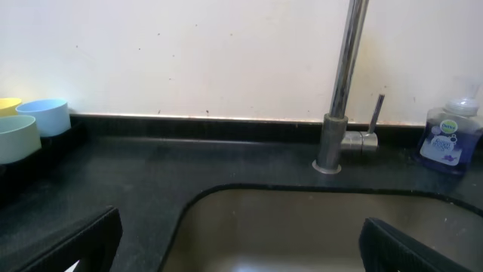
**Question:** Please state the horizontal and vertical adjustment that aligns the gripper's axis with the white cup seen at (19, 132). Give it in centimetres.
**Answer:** left: 33.2 centimetres, down: 8.8 centimetres

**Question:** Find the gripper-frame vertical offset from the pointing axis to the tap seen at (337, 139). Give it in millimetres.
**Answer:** down: 110 millimetres

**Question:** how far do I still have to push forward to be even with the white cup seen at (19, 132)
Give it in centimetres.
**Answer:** 24.8 centimetres

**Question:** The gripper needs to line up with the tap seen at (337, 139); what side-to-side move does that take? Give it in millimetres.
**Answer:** right: 148 millimetres

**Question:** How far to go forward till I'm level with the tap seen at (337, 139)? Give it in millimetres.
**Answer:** 276 millimetres

